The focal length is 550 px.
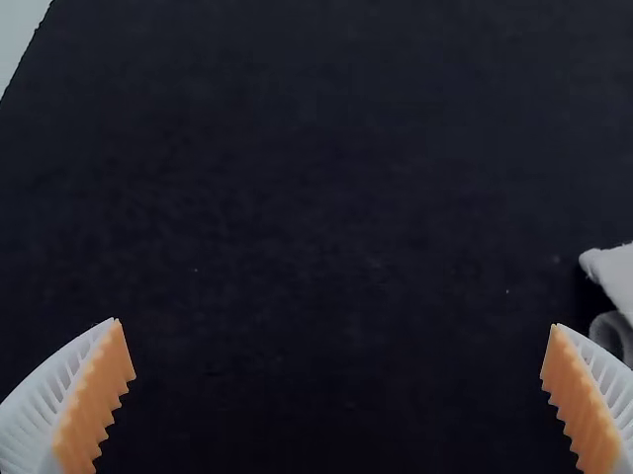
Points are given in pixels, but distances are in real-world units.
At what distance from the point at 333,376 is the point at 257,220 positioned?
2.90 inches

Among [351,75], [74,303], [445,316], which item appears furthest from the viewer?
[351,75]

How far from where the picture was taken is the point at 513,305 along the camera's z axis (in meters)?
0.224

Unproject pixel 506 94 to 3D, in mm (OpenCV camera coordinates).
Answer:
(100, -92, 306)

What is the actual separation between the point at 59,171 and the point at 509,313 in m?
0.214

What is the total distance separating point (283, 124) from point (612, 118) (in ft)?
0.730

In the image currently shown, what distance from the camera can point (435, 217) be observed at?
9.56 inches

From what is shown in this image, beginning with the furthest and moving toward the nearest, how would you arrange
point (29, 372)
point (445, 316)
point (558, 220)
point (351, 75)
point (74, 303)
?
point (351, 75)
point (558, 220)
point (445, 316)
point (74, 303)
point (29, 372)

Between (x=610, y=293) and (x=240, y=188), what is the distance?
175 millimetres

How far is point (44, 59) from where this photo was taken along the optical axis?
0.266 meters

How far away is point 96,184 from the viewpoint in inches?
8.80

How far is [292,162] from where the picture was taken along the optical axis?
0.247m

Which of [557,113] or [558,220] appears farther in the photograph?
[557,113]

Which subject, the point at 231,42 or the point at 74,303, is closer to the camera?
the point at 74,303

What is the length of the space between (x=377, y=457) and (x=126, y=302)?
111 mm

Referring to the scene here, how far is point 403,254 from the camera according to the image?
0.229 m

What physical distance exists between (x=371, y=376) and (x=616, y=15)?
0.450m

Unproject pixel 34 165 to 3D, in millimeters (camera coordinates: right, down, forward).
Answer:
(-149, -40, 223)

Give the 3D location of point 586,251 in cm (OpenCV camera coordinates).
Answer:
(12.2, 0.2, 24.8)

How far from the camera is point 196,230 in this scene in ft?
0.720

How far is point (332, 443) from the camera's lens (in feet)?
0.593

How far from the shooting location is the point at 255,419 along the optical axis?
181mm

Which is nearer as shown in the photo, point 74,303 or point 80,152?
point 74,303
